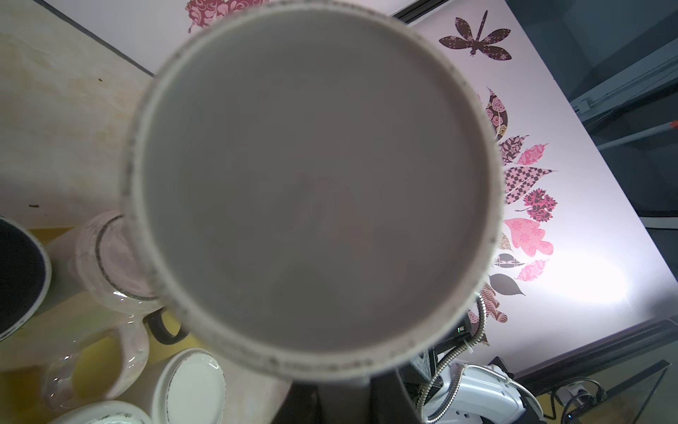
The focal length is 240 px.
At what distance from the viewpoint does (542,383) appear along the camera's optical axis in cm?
60.4

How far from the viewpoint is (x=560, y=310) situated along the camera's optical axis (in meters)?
0.645

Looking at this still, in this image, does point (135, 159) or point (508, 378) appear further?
point (508, 378)

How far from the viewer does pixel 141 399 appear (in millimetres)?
199

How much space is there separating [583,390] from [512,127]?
0.617m

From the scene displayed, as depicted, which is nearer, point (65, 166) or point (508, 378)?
point (65, 166)

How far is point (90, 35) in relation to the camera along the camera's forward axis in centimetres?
40.2

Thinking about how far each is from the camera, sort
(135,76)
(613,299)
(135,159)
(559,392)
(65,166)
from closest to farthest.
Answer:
(135,159) → (65,166) → (135,76) → (559,392) → (613,299)

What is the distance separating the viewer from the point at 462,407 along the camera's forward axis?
0.336 metres

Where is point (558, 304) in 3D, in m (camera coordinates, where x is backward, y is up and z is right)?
(-0.647, -0.262, 0.588)

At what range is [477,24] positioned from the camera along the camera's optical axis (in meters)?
0.732

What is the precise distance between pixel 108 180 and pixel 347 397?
0.418m

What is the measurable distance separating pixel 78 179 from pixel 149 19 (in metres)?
0.360

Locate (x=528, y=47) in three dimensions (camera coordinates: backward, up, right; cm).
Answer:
(-70.5, 43.2, 55.4)

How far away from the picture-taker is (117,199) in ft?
1.057

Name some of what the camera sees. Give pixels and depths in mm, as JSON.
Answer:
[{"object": "pink mug", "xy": [114, 257], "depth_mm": 176}]

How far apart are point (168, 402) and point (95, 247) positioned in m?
0.136

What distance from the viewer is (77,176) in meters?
0.289
